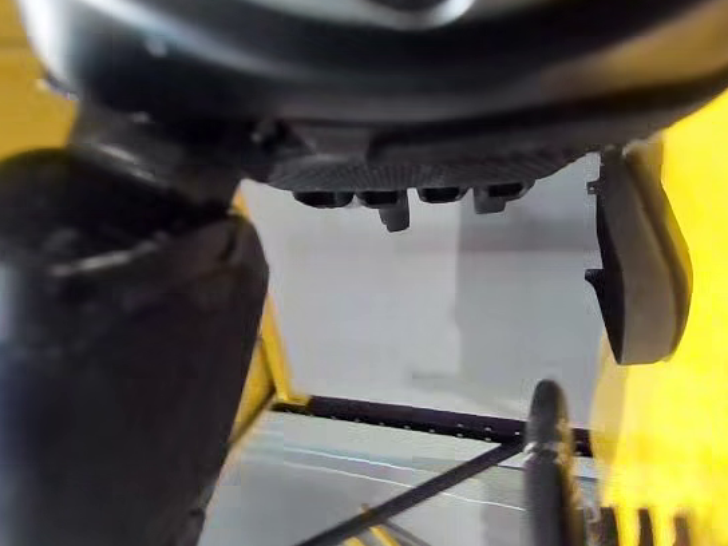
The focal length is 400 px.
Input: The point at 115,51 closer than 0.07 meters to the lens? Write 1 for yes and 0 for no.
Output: 1
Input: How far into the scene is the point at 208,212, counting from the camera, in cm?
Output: 6.1 centimeters.
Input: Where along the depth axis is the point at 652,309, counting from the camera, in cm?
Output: 27.8 centimeters.
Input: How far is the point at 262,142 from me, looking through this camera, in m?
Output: 0.059 meters.
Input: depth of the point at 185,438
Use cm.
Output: 6.2 centimeters.
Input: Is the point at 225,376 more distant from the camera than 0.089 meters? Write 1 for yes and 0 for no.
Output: 0
